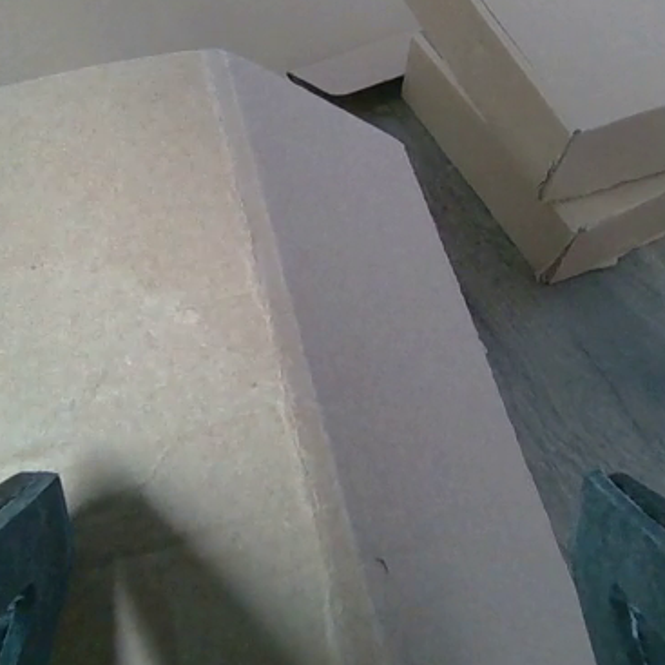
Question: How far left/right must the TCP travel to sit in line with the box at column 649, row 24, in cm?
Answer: 19.0 cm right

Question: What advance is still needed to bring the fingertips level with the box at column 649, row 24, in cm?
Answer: Roughly 35.7 cm

